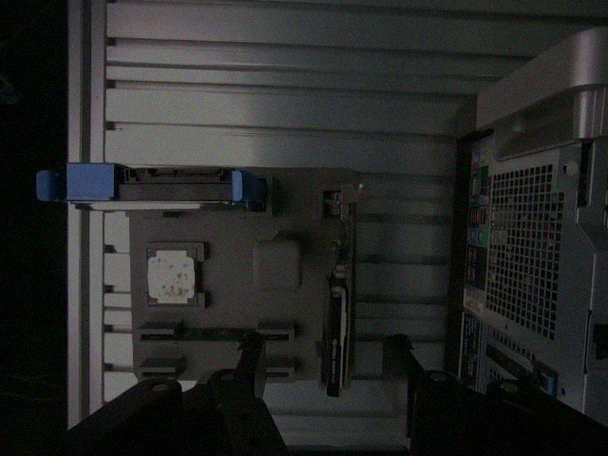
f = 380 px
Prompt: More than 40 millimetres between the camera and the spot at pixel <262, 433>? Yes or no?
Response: yes

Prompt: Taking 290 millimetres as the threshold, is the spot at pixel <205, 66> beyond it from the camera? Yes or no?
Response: yes

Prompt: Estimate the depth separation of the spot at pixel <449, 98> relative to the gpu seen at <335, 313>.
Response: 68 millimetres

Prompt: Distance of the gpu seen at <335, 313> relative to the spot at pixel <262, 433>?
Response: 217 millimetres

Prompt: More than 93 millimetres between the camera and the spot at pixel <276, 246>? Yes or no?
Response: yes

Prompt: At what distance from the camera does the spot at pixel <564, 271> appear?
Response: 221 millimetres

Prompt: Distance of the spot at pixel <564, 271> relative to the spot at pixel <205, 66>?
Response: 340 millimetres

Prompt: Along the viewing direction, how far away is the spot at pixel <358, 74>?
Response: 358 millimetres

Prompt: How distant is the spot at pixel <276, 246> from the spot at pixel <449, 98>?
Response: 249 millimetres

